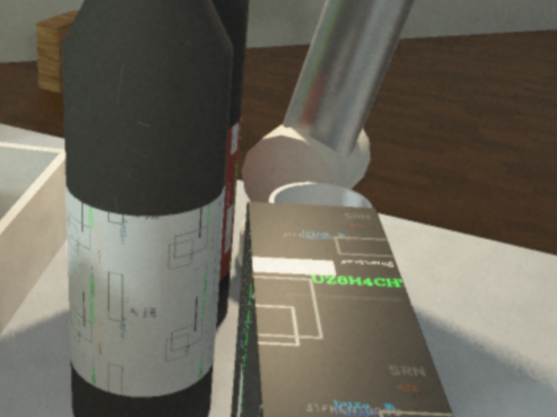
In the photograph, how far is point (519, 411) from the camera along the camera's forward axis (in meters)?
0.563

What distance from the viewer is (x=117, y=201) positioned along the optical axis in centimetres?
42.1

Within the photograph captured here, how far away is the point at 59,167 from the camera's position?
0.666 meters

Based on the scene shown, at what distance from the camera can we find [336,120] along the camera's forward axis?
2.010 ft

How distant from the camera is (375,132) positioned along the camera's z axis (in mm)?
2751

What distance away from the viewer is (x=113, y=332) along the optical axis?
0.456 metres

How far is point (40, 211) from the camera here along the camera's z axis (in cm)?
63.1

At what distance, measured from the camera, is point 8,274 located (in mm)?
581
